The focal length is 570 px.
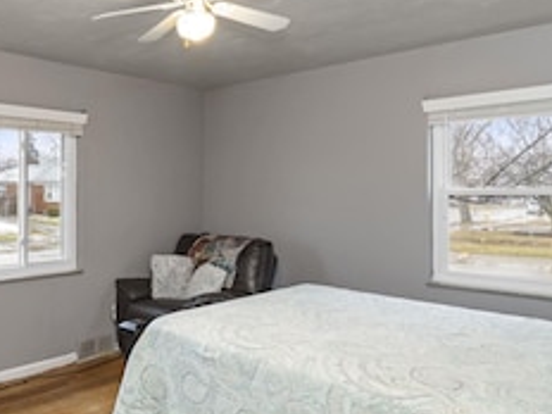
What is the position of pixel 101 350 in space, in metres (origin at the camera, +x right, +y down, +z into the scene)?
(-1.41, 1.14, 4.35)

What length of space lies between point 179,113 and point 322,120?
4.09 feet

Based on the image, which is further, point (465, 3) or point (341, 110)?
point (341, 110)

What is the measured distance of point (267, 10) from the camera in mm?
3147

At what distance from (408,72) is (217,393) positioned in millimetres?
2676

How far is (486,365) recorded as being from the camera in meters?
2.51

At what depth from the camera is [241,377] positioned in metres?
2.48

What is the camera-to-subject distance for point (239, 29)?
137 inches

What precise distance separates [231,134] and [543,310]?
2575 millimetres

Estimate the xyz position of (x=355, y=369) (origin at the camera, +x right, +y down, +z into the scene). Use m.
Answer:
(0.26, 0.63, 2.38)

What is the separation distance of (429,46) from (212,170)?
201cm

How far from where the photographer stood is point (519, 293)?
3.95m

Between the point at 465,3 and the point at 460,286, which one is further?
the point at 460,286

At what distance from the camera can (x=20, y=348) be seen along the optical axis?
3744 mm

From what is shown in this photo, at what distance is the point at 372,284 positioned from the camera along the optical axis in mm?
4441

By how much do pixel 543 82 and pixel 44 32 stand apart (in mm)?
2929

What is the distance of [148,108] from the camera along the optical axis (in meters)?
4.72

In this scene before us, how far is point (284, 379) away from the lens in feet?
7.76

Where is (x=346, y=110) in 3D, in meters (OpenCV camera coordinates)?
(0.43, -0.71, 4.52)

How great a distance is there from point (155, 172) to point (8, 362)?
1.98 metres
